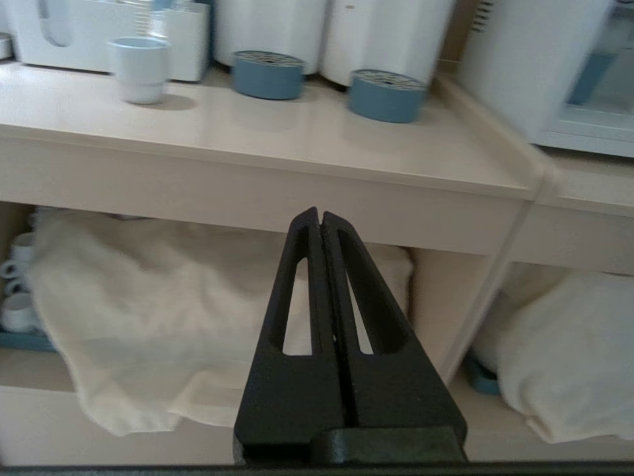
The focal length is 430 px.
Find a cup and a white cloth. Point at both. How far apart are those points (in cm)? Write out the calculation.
Cup: pixel (140, 53), depth ≈ 54.5 cm
White cloth: pixel (152, 286), depth ≈ 77.0 cm
Difference in the image plane ≈ 32.4 cm
Depth difference = 77.0 − 54.5 = 22.5 cm
Straight-line distance = √(difference in the image plane² + depth difference²) = √(32.4² + 22.5²) = 39.4 cm
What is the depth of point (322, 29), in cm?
76.0
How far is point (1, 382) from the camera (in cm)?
77.0
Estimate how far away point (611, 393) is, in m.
0.810
